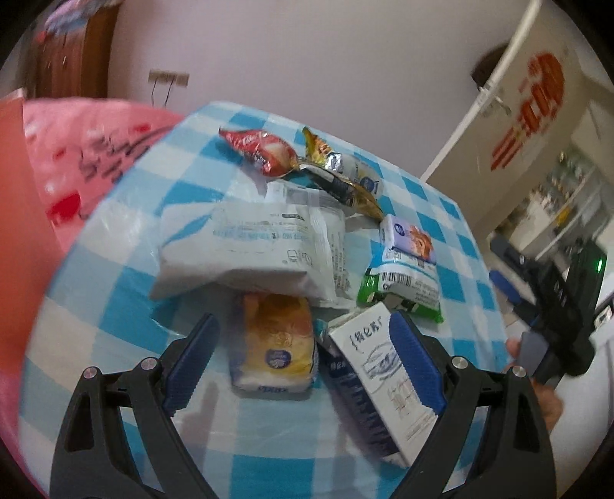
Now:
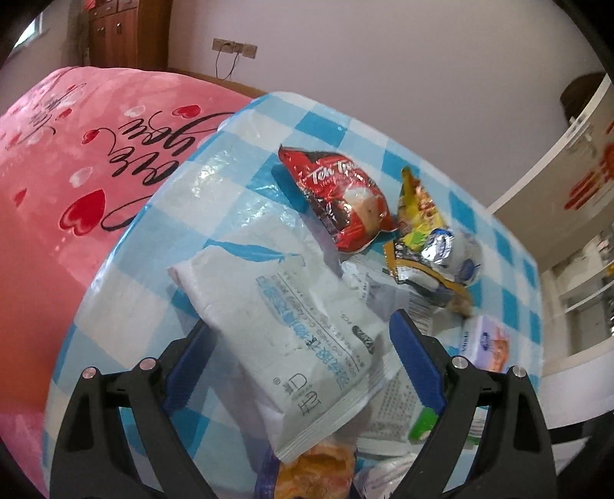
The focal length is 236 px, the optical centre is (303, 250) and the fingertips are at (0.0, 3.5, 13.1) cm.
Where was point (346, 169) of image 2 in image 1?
[264, 135]
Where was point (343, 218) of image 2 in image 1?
[264, 159]
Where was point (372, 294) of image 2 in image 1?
[289, 194]
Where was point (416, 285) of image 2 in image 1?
[316, 177]
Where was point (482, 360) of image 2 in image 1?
[400, 243]
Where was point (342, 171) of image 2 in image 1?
[261, 137]
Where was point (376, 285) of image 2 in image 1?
[292, 190]
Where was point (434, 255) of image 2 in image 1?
[330, 167]
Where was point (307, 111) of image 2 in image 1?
[236, 112]
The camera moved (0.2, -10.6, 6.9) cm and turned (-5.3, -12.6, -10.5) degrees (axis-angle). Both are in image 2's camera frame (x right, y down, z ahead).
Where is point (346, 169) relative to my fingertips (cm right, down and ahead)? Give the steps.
Same point in image 1: (264, 135)
Lens distortion: too large to triangulate
Estimated depth ≈ 19.8 cm
Right of the camera ≈ 3.8 cm
Down from the camera ≈ -7.2 cm
From the fingertips = (right, down, depth) − fingertips = (3.8, -7.2, 19.8) − (0.0, 3.5, 13.1) = (3.8, -10.7, 6.7) cm
Is that point where the fingertips would close? no
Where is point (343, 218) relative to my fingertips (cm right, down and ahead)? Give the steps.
Same point in image 1: (264, 159)
Lens distortion: too large to triangulate
Estimated depth ≈ 17.6 cm
Right of the camera = (x − centre x) × depth / focal length = (343 − 303) × 17.6 / 236 = 3.0 cm
Down from the camera = (y − centre y) × depth / focal length = (218 − 250) × 17.6 / 236 = -2.4 cm
From the fingertips = (right, down, depth) − fingertips = (3.0, -2.4, 17.6) − (0.0, 3.5, 13.1) = (3.0, -5.9, 4.5) cm
Is that point where the fingertips would close? no
